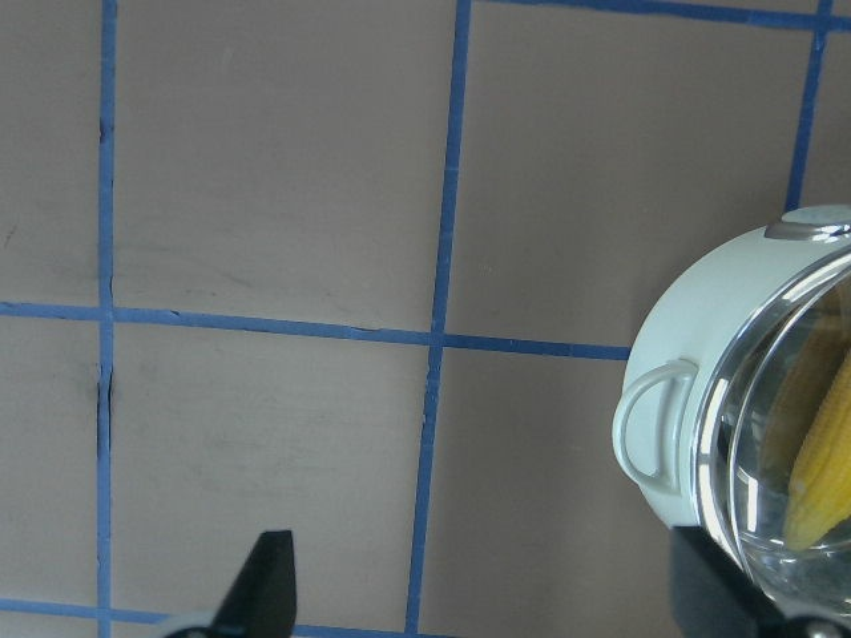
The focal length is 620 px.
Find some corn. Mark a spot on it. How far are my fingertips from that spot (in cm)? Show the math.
Where the fingertips would meet: pixel (476, 541), depth ≈ 16.0 cm
Corn: pixel (819, 484), depth ≈ 37.8 cm
Forward = object depth − fingertip depth = 37.8 − 16.0 = 21.8 cm
Right of the fingertips ≈ 22.8 cm
Down from the fingertips ≈ 4.4 cm
Distance = √(forward² + right² + down²) = √(21.8² + 22.8² + 4.4²) = 31.9 cm
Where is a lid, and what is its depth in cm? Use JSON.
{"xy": [773, 445], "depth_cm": 41.2}
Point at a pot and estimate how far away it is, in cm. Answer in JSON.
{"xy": [722, 339], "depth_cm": 31.6}
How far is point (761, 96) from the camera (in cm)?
42.1
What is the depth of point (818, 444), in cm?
38.1
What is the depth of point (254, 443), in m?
0.458
